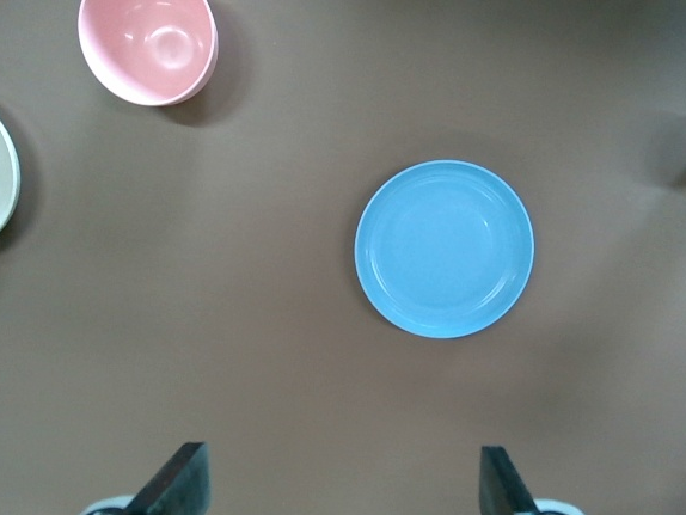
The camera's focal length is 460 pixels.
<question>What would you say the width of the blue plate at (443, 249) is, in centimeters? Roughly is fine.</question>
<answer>20 centimeters</answer>
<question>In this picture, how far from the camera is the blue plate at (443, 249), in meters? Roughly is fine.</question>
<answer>0.53 meters</answer>
